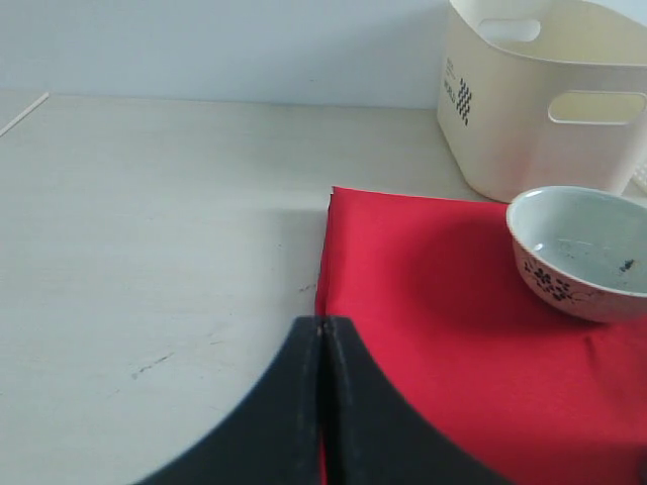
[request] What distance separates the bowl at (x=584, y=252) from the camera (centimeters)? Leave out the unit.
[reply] 37
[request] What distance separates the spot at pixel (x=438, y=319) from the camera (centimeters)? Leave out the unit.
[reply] 33
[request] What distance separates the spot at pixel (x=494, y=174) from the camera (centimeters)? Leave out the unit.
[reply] 46
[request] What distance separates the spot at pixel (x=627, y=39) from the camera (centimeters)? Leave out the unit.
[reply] 47
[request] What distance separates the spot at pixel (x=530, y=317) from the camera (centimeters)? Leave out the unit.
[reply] 34
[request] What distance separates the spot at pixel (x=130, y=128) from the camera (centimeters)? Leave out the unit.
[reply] 58
